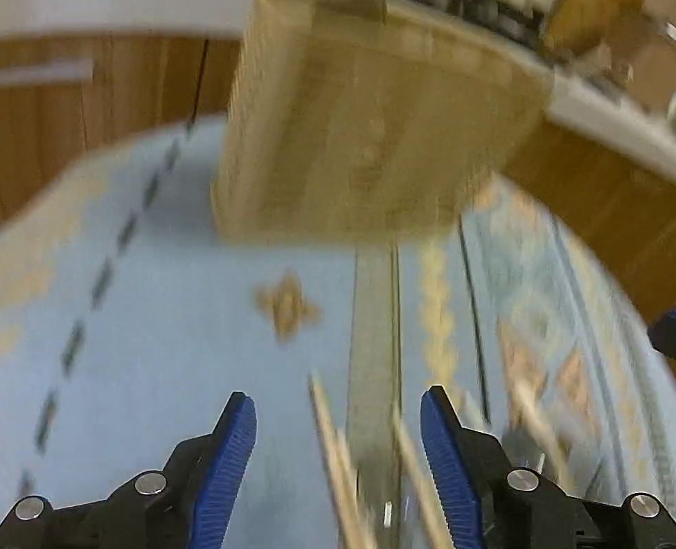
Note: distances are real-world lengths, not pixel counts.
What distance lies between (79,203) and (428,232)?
0.248 meters

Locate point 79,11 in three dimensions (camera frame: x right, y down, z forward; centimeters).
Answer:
(-21.7, -22.6, 25.9)

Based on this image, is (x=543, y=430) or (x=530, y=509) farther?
(x=543, y=430)

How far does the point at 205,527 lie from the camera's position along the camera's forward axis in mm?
70

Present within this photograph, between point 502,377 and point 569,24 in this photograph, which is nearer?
point 502,377

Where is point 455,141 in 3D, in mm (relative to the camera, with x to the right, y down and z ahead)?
(70, -80, 241)

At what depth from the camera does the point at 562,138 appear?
54.7cm

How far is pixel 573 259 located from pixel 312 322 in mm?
305

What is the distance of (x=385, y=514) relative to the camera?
18.4cm

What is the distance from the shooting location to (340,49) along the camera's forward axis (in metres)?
0.168

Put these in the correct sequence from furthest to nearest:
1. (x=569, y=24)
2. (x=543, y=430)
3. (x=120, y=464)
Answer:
(x=569, y=24) > (x=543, y=430) > (x=120, y=464)

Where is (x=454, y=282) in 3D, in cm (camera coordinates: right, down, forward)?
(8.6, 0.6, 30.5)

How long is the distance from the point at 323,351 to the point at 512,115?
18.4 cm

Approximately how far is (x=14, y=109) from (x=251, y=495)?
415mm

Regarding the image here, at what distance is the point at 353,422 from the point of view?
211 mm

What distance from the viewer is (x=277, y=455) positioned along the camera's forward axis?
0.187m

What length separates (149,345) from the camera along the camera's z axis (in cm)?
19.9

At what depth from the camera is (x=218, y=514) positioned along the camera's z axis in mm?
78

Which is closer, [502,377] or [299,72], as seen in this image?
[299,72]

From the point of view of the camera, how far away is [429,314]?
276 millimetres

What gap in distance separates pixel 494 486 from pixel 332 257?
21.4 cm

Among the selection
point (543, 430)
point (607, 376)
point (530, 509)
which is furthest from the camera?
point (607, 376)

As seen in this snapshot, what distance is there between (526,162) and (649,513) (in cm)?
60.5
